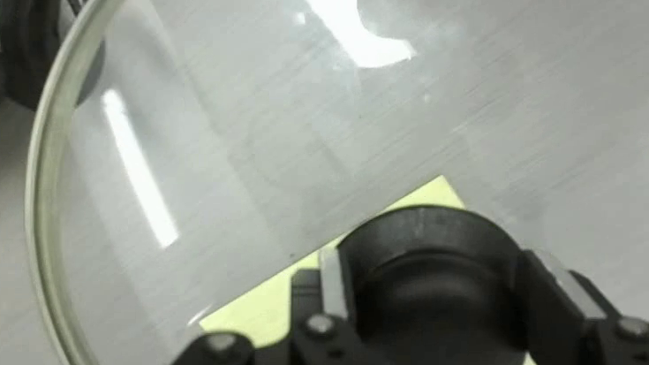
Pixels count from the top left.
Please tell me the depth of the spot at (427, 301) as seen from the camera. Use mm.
151 mm or so.

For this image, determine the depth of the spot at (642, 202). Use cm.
Estimated at 40.7 cm.

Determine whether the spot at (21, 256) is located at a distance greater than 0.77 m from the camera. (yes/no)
no

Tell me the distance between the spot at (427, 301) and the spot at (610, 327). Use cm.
Straight line: 4.1 cm.

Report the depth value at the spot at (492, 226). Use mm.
About 170 mm.

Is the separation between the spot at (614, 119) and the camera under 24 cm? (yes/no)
no

